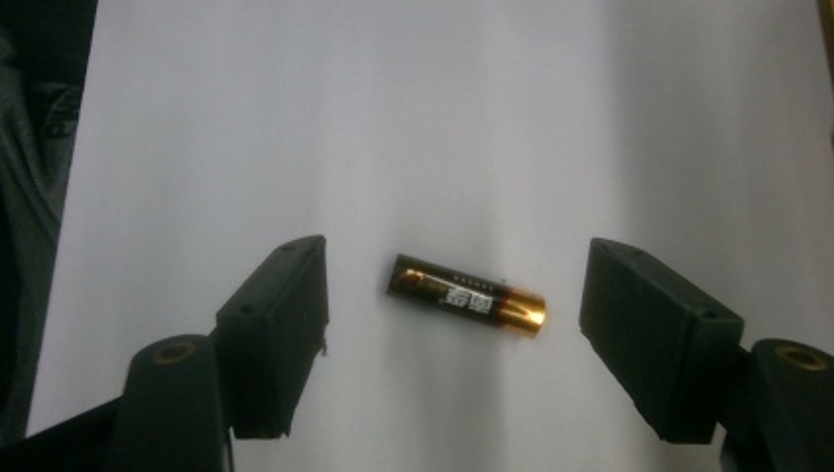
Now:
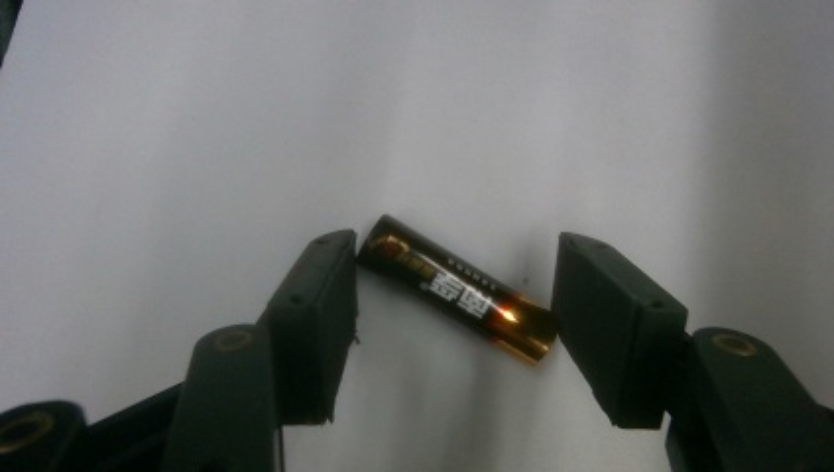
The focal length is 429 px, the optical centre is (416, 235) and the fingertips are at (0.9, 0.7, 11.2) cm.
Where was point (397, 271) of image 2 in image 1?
[420, 295]
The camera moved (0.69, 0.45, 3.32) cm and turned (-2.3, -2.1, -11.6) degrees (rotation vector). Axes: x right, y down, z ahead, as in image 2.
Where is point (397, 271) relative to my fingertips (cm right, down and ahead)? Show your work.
Match in image 1: (420, 295)
Lens distortion: small
With the camera's turn undone = (420, 295) rotated by (2.3, 2.1, 11.6) degrees = (425, 279)
Shift in x = 425 - 397 = 28 px
Pixels from centre = 425 - 416 = 9 px
Depth = (focal length * move right - pixels from centre * move ahead) / shift = (429 * 0.69 - 9 * 3.32) / 28 = (296.01 - 29.88) / 28 = 266.13 / 28 = 9.5 cm
Right of the camera = (x - centre x) * depth / focal length = (397 - 416) * 9.5 / 429 = -0.4 cm
Down from the camera = (y - centre y) * depth / focal length = (271 - 235) * 9.5 / 429 = 0.8 cm
Offset = (right, down, depth) - fingertips = (-0.4, 0.8, 9.5) - (0.9, 0.7, 11.2) = (-1.3, 0.1, -1.7) cm
If I closed now, would that point be between the fingertips? yes
